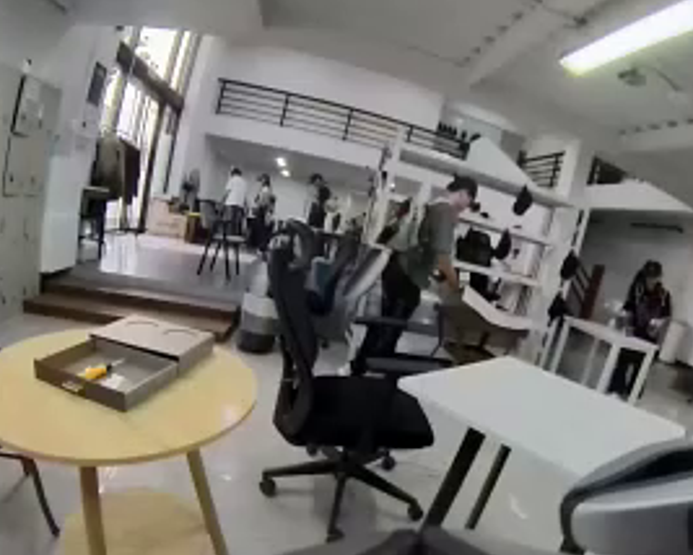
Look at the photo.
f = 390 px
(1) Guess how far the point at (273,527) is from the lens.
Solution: 125 cm
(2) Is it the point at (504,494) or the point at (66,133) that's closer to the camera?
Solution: the point at (504,494)
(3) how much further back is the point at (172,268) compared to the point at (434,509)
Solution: 340 cm
